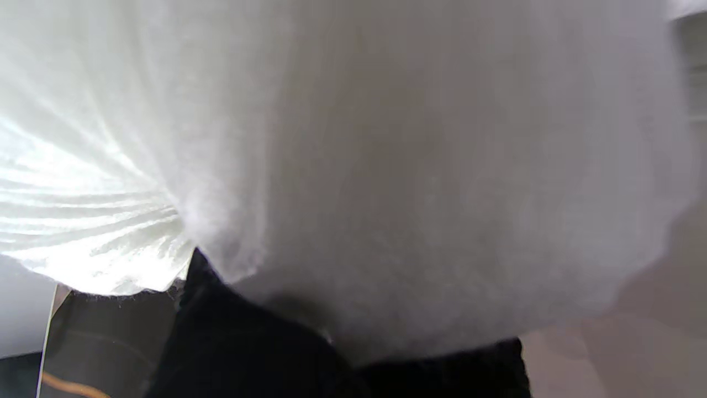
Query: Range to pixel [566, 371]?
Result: 30.5 cm
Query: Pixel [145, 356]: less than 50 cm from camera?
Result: No
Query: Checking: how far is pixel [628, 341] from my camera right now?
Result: 28.7 cm
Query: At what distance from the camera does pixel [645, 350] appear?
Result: 28.0 cm
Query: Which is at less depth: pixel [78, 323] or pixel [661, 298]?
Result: Pixel [661, 298]
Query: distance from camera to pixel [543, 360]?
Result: 31.5 cm
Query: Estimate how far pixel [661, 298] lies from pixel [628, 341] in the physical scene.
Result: 5.1 cm
